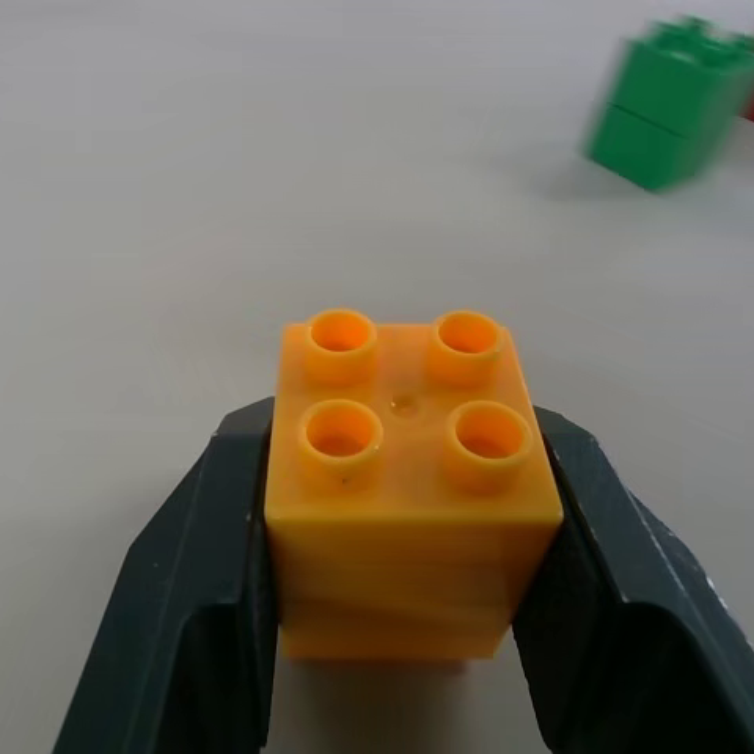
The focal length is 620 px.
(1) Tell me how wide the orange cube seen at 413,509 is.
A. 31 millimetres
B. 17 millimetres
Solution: A
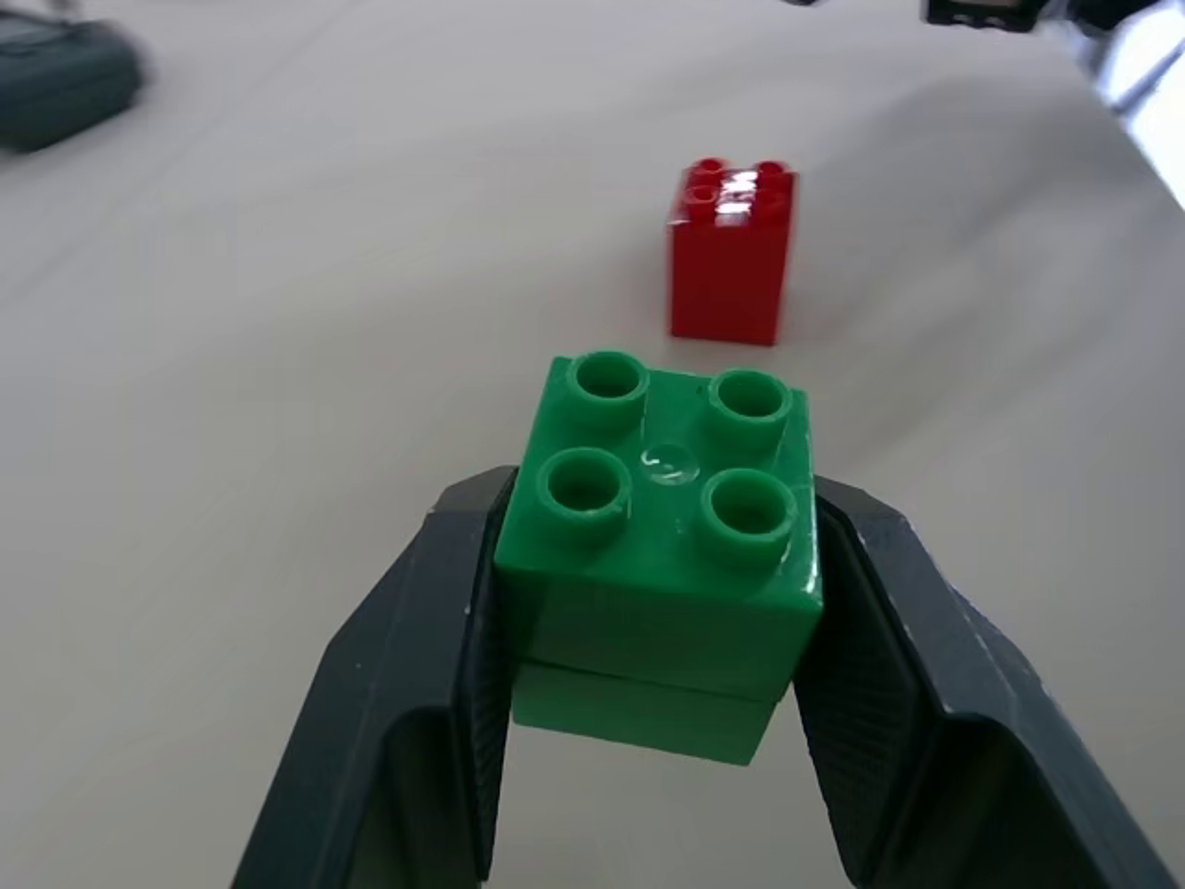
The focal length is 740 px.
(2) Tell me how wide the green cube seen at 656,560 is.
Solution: 32 millimetres
